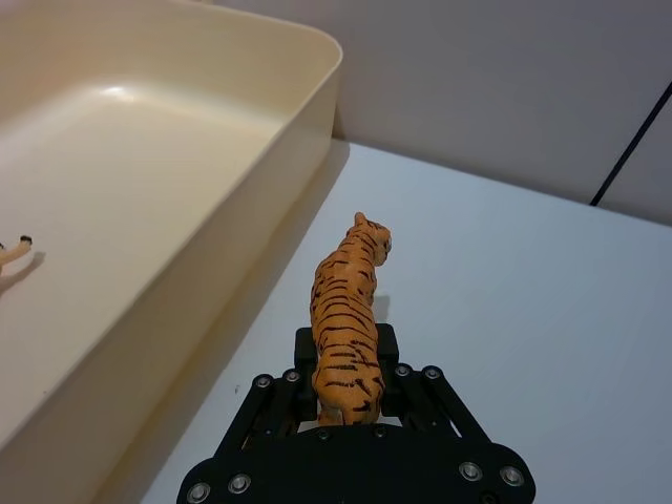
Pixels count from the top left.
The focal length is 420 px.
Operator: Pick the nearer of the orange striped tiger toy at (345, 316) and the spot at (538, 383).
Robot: Of the orange striped tiger toy at (345, 316) and the spot at (538, 383), the one in front from the camera's view is the orange striped tiger toy at (345, 316).
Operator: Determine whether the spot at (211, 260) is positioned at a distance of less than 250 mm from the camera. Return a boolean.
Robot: True
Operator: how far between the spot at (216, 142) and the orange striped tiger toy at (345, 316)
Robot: Straight-line distance, the spot at (216, 142) to the orange striped tiger toy at (345, 316): 227 mm.
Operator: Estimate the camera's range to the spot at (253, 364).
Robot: Seen from the camera, the spot at (253, 364) lies at a depth of 209 mm.
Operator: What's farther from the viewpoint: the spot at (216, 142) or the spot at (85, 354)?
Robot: In this photo, of the spot at (216, 142) and the spot at (85, 354), the more distant one is the spot at (216, 142).
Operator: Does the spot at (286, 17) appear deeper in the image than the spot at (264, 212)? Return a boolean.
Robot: True
